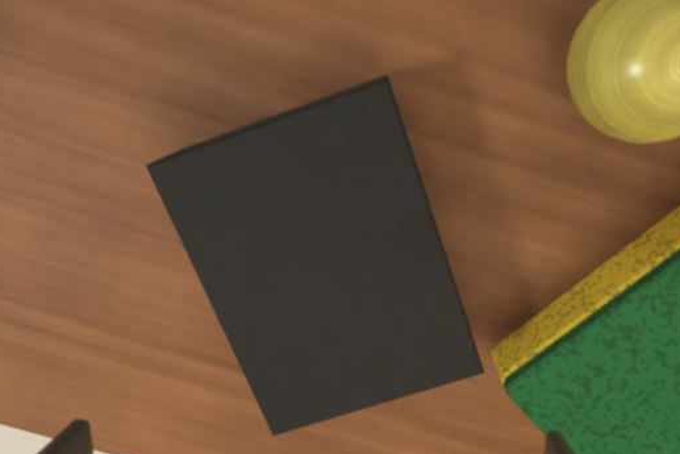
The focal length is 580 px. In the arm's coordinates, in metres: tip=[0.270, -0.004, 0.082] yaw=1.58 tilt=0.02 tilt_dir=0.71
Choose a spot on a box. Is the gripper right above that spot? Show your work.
Box: pixel (321, 257)
Spot straight below the gripper: (341, 286)
Error right in the image ≈ -0.006 m
Error up in the image ≈ 0.009 m
Image right, in the arm's axes = (cos(yaw), sin(yaw)) = (cos(1.58), sin(1.58)) = (-0.009, 1.000)
Image up, in the arm's axes = (-sin(yaw), cos(yaw)) = (-1.000, -0.009)
Move = error right · image right + error up · image up = -0.006 · (-0.009, 1.000) + 0.009 · (-1.000, -0.009) = (-0.009, -0.006) m
New position = tip + move = (0.270, -0.004) + (-0.009, -0.006) = (0.261, -0.010) m
Distance to move = √((-0.009)² + (-0.006)²) = 0.011 m
Lined up (within 0.02 m)? 0.011 < 0.02, so yes
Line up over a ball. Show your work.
Ball: pixel (656, 57)
Spot straight below the gripper: (341, 286)
Error right in the image ≈ 0.075 m
Error up in the image ≈ 0.063 m
Image right, in the arm's axes = (cos(yaw), sin(yaw)) = (cos(1.58), sin(1.58)) = (-0.009, 1.000)
Image up, in the arm's axes = (-sin(yaw), cos(yaw)) = (-1.000, -0.009)
Move = error right · image right + error up · image up = 0.075 · (-0.009, 1.000) + 0.063 · (-1.000, -0.009) = (-0.064, 0.074) m
New position = tip + move = (0.270, -0.004) + (-0.064, 0.074) = (0.206, 0.070) m
Distance to move = √((-0.064)² + 0.074²) = 0.098 m
Lined up to begin with (within 0.02 m)? 0.098 ≥ 0.02, so no
